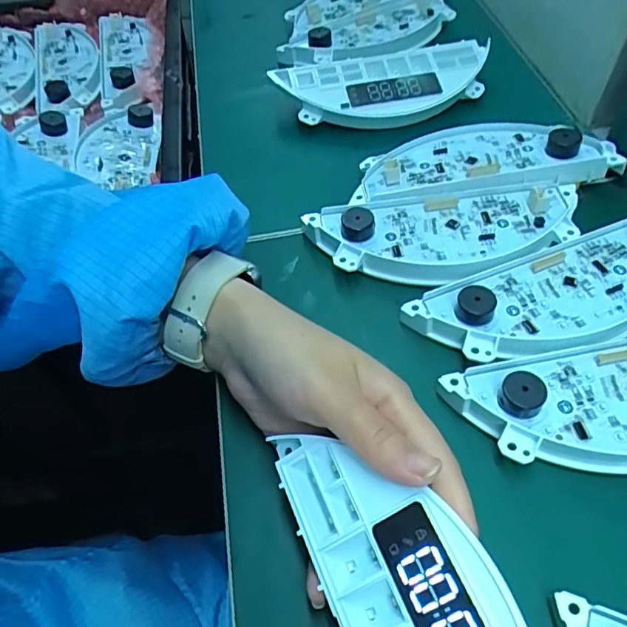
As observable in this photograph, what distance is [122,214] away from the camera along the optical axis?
0.870ft

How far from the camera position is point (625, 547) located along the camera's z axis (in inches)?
9.55

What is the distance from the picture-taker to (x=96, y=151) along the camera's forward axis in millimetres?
439

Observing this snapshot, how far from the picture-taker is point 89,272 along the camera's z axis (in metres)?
0.244

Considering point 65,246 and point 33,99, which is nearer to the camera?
point 65,246

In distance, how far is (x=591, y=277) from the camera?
31.7 centimetres

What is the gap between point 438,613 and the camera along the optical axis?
0.192 meters

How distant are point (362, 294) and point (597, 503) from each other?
0.167 metres

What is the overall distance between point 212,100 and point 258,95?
0.302 ft

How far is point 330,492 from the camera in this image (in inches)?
9.03

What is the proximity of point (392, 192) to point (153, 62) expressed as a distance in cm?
33.2

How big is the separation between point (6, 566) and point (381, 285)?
34.1cm

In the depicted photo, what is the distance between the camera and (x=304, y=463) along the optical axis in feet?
0.800

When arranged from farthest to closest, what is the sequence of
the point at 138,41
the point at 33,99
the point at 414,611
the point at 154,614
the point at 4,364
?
the point at 138,41 → the point at 33,99 → the point at 154,614 → the point at 4,364 → the point at 414,611

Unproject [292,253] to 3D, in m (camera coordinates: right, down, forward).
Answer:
(-0.014, -0.041, 0.363)

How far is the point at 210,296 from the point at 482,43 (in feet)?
1.207

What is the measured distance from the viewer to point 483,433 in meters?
0.272

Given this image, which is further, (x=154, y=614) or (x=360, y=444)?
(x=154, y=614)

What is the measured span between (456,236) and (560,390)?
0.117 metres

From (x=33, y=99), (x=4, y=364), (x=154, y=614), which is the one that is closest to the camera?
(x=4, y=364)

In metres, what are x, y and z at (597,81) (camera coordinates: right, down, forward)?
(0.220, -0.179, 0.414)

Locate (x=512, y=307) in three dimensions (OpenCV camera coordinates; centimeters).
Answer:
(11.4, -0.4, 30.7)

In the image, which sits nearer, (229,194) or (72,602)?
(229,194)
